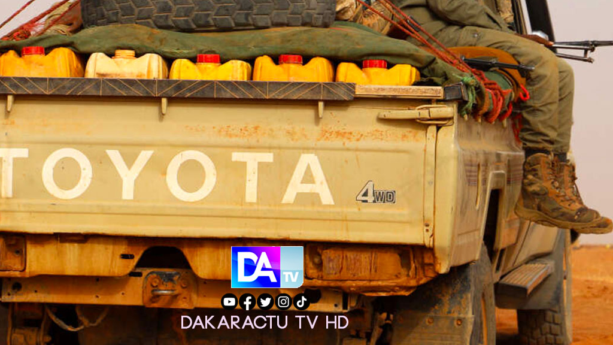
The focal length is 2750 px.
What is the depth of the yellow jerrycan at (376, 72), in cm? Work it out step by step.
Edges: (335, 71), (419, 74)
Physical size ≈ 30.5 cm
Size in pixels = sqrt((419 - 335)^2 + (74 - 71)^2) = 84 px
Depth = focal length * physical size / size in pixels = 2750 * 30.5 / 84 = 998.5 cm
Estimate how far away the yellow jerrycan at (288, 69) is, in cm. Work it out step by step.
Edges: (252, 67), (333, 68)
Physical size ≈ 29.6 cm
Size in pixels = sqrt((333 - 252)^2 + (68 - 67)^2) = 81 px
Depth = focal length * physical size / size in pixels = 2750 * 29.6 / 81 = 1004.9 cm
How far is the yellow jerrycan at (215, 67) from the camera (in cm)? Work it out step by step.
Edges: (170, 66), (251, 68)
Physical size ≈ 30.0 cm
Size in pixels = sqrt((251 - 170)^2 + (68 - 66)^2) = 81 px
Depth = focal length * physical size / size in pixels = 2750 * 30.0 / 81 = 1018.5 cm
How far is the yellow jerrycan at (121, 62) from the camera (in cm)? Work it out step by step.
Edges: (86, 63), (167, 64)
Physical size ≈ 30.0 cm
Size in pixels = sqrt((167 - 86)^2 + (64 - 63)^2) = 81 px
Depth = focal length * physical size / size in pixels = 2750 * 30.0 / 81 = 1018.5 cm
